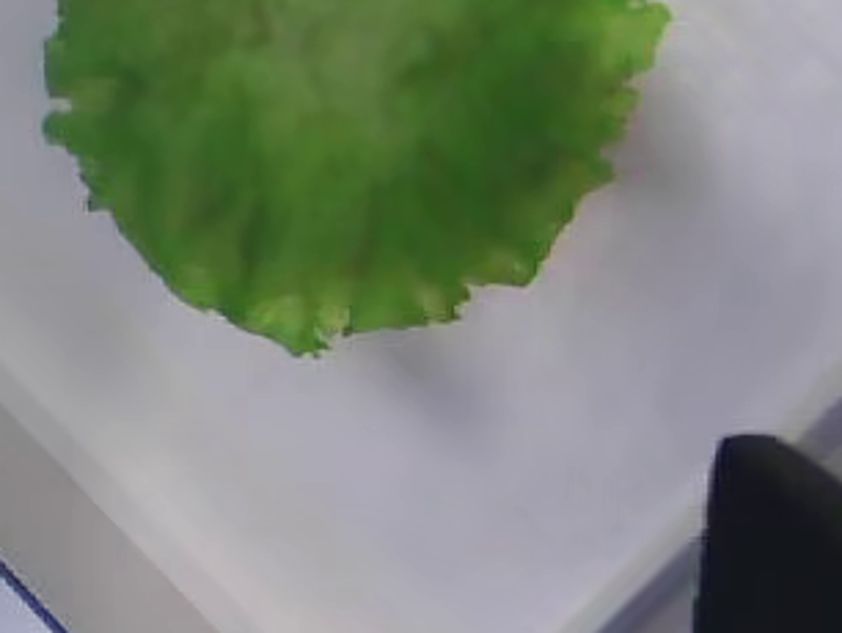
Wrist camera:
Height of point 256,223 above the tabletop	25 mm
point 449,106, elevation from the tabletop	24 mm
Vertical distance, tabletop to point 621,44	23 mm
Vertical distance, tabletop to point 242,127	23 mm
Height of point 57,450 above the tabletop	0 mm
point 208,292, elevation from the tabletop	28 mm
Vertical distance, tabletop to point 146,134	23 mm
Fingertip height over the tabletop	131 mm
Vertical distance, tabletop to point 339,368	0 mm
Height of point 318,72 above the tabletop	23 mm
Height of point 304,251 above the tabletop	26 mm
